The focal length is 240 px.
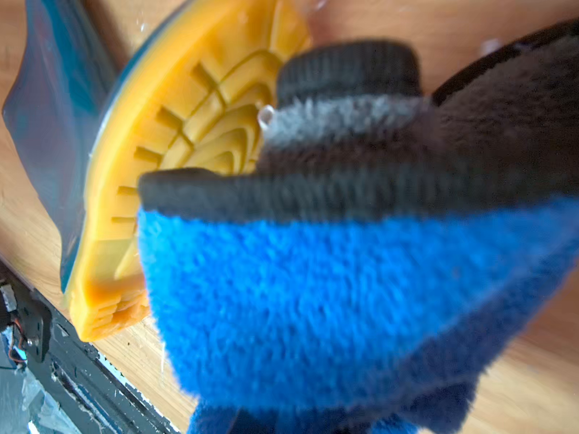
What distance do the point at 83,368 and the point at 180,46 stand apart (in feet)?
1.227

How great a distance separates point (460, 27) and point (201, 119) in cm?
11.9

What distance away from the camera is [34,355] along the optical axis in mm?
335

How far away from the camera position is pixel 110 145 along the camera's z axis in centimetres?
8.0

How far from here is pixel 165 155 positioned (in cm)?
8.7

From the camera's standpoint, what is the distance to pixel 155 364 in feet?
0.752

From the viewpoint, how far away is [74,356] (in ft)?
0.983

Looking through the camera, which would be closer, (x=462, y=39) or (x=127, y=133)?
(x=127, y=133)

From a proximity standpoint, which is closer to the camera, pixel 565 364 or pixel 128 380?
pixel 565 364

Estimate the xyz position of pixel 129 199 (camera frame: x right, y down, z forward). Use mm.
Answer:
(-63, -7, 97)

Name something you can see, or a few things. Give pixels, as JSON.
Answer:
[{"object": "blue cloth", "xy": [323, 281]}]

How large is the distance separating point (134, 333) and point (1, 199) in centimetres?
31.5

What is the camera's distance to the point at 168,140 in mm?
85

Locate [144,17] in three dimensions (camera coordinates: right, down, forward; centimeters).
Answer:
(-11.0, -14.0, 18.2)

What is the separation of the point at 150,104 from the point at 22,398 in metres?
0.547

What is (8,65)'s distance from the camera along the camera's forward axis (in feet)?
0.995

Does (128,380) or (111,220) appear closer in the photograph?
(111,220)

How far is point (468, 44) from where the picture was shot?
10.6 cm
